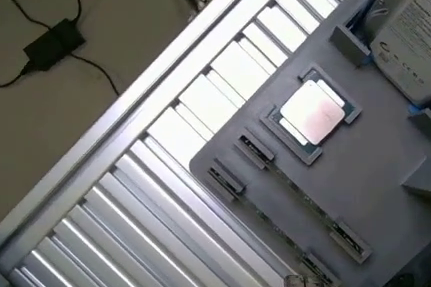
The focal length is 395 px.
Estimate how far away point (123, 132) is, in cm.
34.4
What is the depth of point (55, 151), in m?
1.240
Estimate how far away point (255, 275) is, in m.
0.346
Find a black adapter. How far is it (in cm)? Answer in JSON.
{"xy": [51, 45], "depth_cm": 121.0}
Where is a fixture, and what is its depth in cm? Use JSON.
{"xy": [372, 180], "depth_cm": 33.2}
